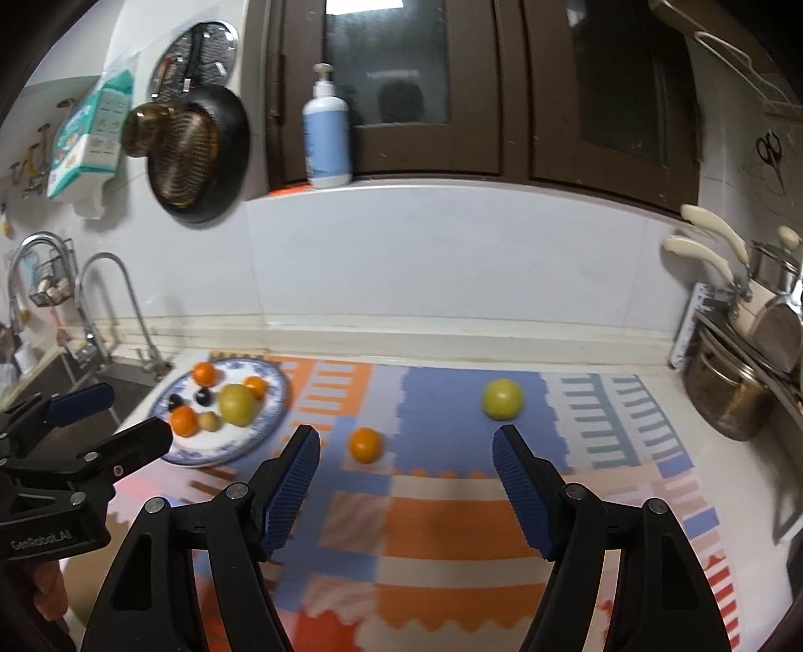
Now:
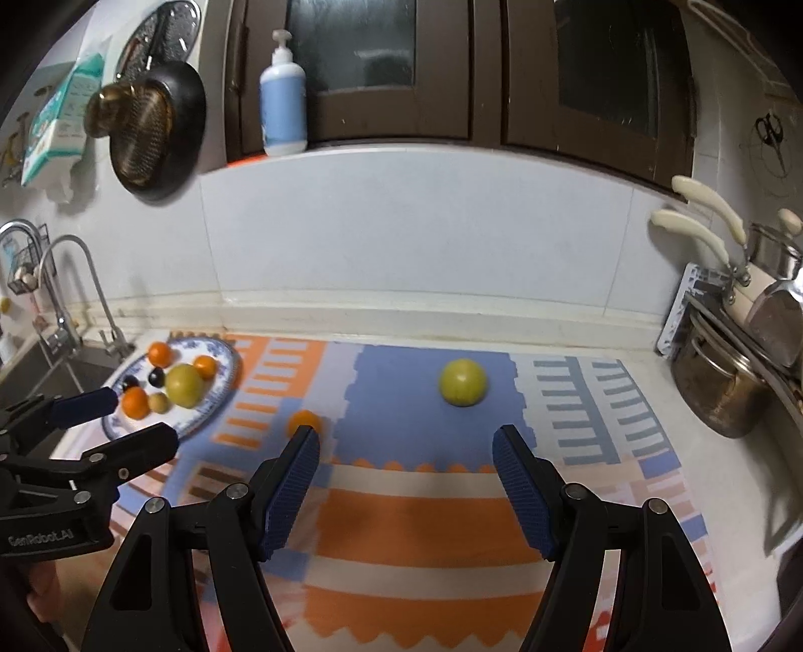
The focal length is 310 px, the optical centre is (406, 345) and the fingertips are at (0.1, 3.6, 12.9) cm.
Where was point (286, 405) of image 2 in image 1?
[341, 423]
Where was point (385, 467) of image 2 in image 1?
[440, 476]
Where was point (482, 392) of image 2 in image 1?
[520, 408]
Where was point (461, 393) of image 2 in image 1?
[503, 409]
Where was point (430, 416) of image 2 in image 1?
[475, 429]
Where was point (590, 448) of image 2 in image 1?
[614, 453]
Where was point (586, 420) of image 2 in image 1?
[609, 429]
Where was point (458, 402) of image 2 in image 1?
[499, 417]
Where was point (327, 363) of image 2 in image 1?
[376, 384]
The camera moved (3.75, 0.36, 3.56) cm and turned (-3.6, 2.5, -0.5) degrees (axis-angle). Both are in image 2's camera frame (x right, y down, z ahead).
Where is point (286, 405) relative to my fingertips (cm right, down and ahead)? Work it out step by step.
Same point in image 1: (341, 423)
Lens distortion: too large to triangulate
Estimated depth ≈ 30.9 cm
Right of the camera ≈ -12.8 cm
Down from the camera ≈ 6.5 cm
From the fingertips = (right, down, depth) − fingertips = (-12.8, 6.5, 30.9) − (0.1, 3.6, 12.9) = (-12.9, 2.9, 18.0) cm
Between the fingers? no
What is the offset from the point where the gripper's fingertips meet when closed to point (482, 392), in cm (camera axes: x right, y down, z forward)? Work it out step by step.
Same point in image 1: (520, 408)
Lens distortion: too large to triangulate
Estimated depth ≈ 30.3 cm
Right of the camera ≈ 7.6 cm
Down from the camera ≈ 4.8 cm
From the fingertips = (right, down, depth) − fingertips = (7.6, 4.8, 30.3) − (0.1, 3.6, 12.9) = (7.5, 1.2, 17.4) cm
Between the fingers? no
